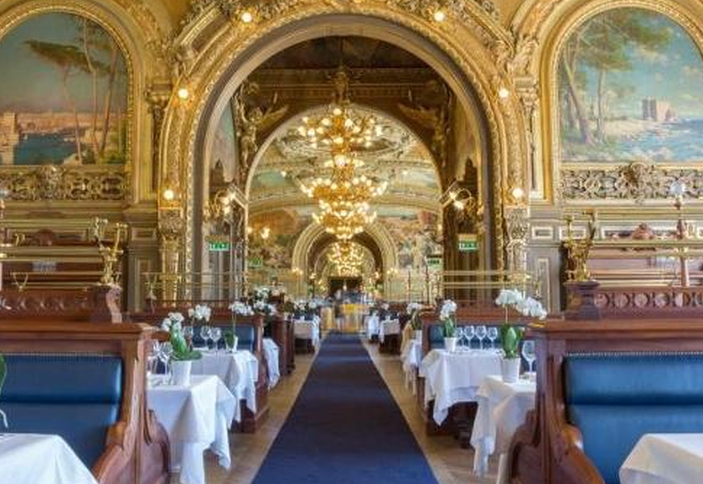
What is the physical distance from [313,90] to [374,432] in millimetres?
13559

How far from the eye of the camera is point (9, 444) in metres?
2.83

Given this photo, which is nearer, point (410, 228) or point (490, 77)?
point (490, 77)

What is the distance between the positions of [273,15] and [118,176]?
12.4 ft

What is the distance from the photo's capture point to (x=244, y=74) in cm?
1396

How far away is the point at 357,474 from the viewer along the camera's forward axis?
6.49 meters

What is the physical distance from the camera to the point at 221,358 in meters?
7.53

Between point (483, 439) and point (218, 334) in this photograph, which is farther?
point (218, 334)

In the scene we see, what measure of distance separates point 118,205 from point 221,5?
3784mm

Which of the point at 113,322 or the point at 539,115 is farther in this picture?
the point at 539,115

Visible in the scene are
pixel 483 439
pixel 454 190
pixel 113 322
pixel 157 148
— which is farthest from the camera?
pixel 454 190

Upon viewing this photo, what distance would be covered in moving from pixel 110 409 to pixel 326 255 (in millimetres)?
48770

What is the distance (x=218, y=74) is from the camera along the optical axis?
530 inches

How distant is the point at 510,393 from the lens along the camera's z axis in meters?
4.92

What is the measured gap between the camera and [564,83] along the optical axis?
13593 millimetres

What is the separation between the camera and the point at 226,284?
14.7 meters

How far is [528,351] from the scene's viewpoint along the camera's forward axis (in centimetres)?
615

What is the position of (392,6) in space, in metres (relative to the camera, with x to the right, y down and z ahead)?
(0.69, -4.00, 13.53)

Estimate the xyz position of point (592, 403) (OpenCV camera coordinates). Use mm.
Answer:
(1054, 707, 3568)

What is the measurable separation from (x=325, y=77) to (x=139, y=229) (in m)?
8.78

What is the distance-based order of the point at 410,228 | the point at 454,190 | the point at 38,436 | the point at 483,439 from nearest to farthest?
the point at 38,436 < the point at 483,439 < the point at 454,190 < the point at 410,228

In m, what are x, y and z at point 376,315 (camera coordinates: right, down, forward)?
(0.83, 2.48, 27.44)

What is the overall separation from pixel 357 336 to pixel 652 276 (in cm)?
2290
